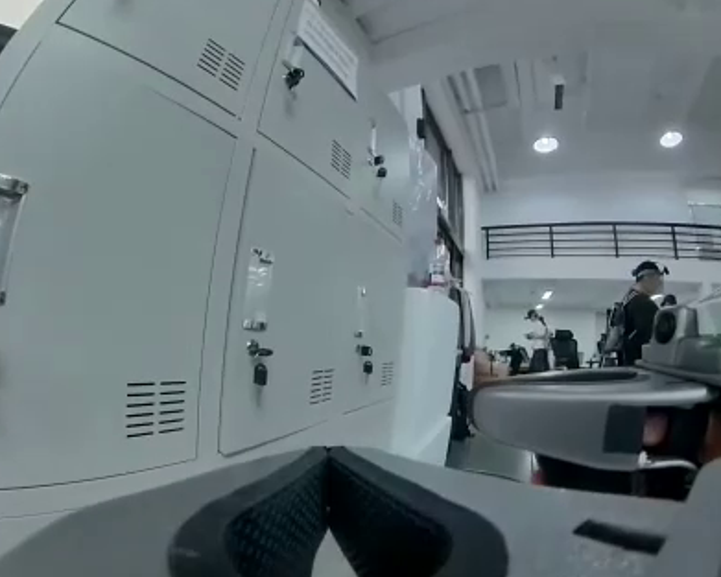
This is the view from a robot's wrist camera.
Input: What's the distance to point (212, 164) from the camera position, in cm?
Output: 30 centimetres from the camera.
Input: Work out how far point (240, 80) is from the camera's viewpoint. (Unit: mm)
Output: About 333 millimetres from the camera.
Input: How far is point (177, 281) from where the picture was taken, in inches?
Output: It's 10 inches away.
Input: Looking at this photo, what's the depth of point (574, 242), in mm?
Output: Roughly 5616 millimetres.
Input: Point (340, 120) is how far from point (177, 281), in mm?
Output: Somewhere around 483 millimetres.
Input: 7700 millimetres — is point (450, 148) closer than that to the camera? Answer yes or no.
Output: Yes.
